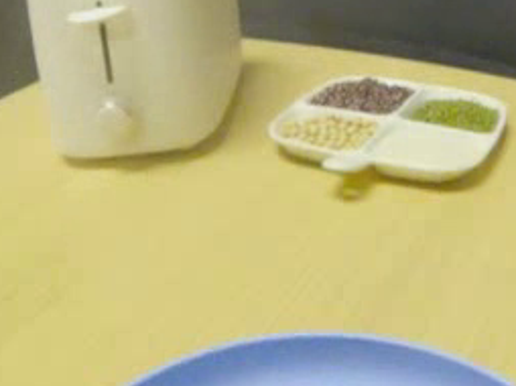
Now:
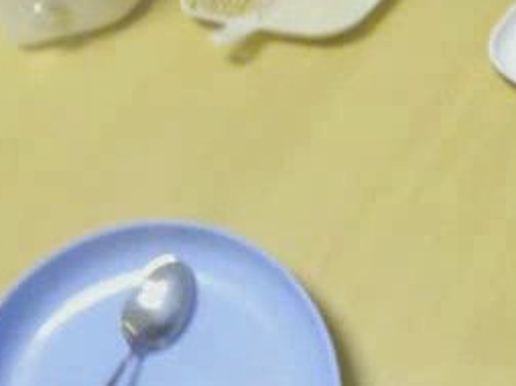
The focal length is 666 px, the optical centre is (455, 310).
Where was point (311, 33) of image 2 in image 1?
[426, 173]
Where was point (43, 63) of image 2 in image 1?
[97, 182]
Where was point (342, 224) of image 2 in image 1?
out of view
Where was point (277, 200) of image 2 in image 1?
[437, 331]
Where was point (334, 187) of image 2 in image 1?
[501, 320]
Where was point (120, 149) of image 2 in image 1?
[219, 271]
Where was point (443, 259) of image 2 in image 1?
out of view
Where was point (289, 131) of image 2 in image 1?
[430, 263]
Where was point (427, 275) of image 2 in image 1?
out of view
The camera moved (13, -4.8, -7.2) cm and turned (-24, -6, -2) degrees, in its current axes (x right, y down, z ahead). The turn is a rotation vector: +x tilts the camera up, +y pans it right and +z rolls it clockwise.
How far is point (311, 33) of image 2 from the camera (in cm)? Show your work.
In image 1: (426, 173)
Lens distortion: too large to triangulate
Estimated depth ~ 41.3 cm
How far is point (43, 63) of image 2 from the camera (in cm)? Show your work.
In image 1: (97, 182)
Lens distortion: too large to triangulate
Estimated depth ~ 42.5 cm
